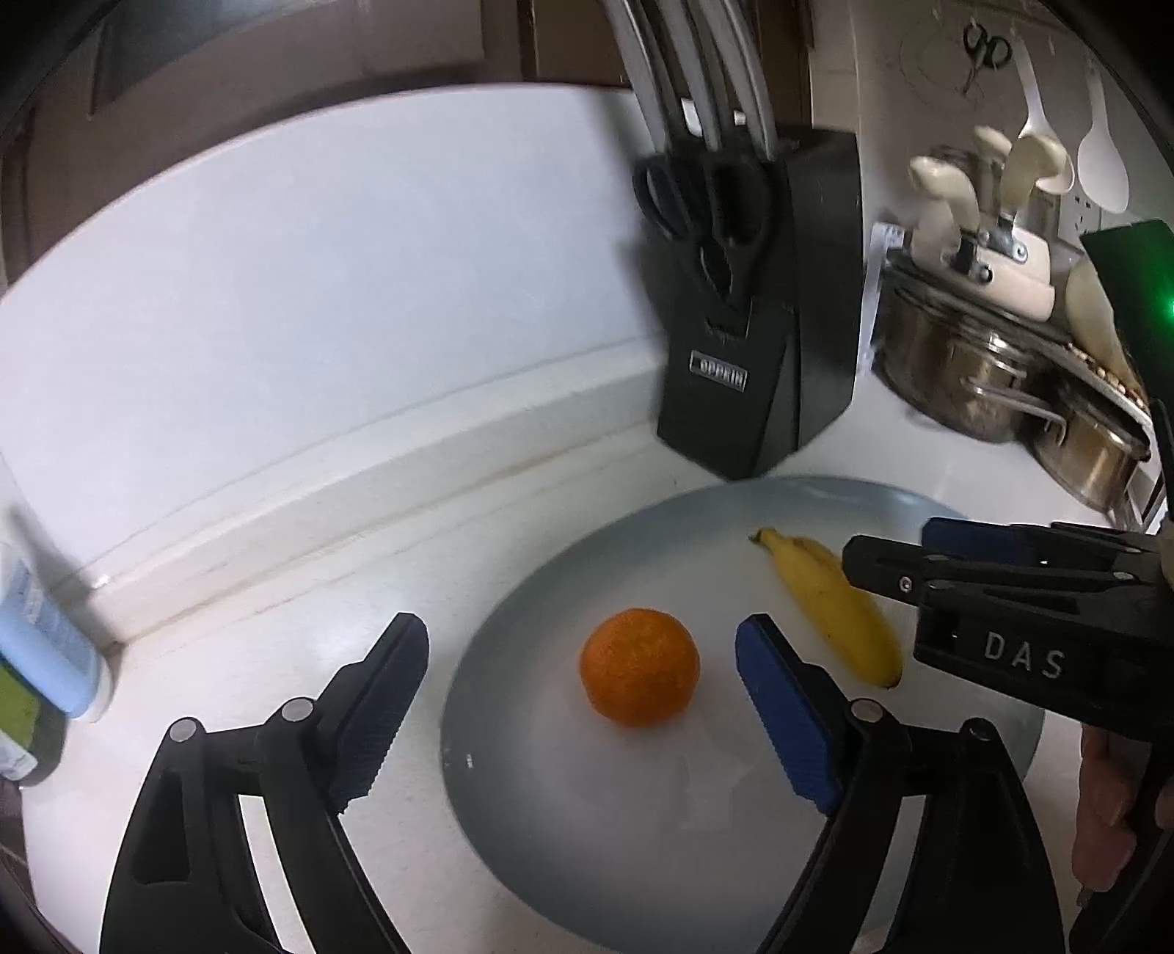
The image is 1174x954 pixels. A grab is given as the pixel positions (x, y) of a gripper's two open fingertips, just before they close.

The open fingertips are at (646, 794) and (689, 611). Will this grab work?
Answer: Yes

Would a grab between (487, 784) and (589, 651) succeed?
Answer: No

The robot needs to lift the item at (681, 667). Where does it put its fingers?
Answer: [[555, 680], [720, 689]]

